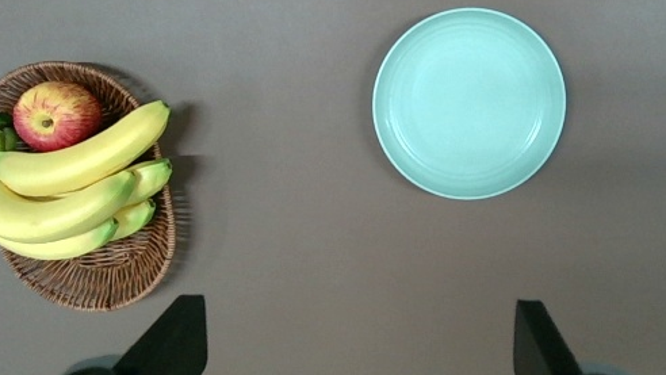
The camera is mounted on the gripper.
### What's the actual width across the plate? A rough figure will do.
about 0.20 m

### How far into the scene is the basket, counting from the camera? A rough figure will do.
about 0.60 m

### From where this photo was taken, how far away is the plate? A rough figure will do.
about 0.56 m

